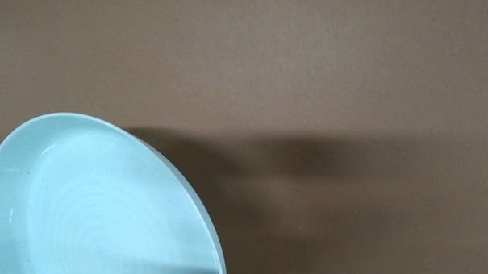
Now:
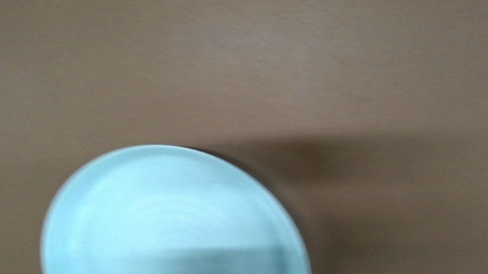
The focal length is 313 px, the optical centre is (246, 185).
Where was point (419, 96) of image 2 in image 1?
[357, 152]
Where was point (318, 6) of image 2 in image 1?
[279, 71]
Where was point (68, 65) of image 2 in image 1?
[64, 97]
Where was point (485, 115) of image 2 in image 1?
[409, 173]
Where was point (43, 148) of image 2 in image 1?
hidden
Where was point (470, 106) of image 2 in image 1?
[398, 165]
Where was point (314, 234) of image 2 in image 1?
[266, 257]
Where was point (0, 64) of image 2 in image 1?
[5, 89]
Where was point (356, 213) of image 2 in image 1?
[302, 243]
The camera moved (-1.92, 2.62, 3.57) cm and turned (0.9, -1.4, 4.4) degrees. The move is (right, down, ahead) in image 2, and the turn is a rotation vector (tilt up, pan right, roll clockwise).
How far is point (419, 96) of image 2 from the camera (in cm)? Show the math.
Match in image 1: (357, 152)
Lens distortion: small
With the camera's turn undone = (357, 152) rotated by (-0.9, 1.4, -4.4) degrees = (363, 148)
Parallax in x = 363 - 419 = -56 px
Pixels from centre = 363 - 246 = 117 px
Depth = (focal length × move right - pixels from centre × move ahead) / parallax = (313 × (-1.92) - 117 × 3.57) / (-56) = (-600.96 - 417.69) / (-56) = -1018.65 / (-56) = 18.2 cm
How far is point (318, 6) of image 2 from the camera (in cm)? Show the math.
Match in image 1: (279, 71)
Lens distortion: small
With the camera's turn undone = (279, 71) rotated by (-0.9, 1.4, -4.4) degrees = (278, 74)
Parallax in y = 74 - 6 = 68 px
Pixels from centre = 74 - 185 = -111 px
Depth = (focal length × move down - pixels from centre × move ahead) / parallax = (313 × 2.62 - (-111) × 3.57) / 68 = (820.06 - (-396.27)) / 68 = 1216.33 / 68 = 17.9 cm
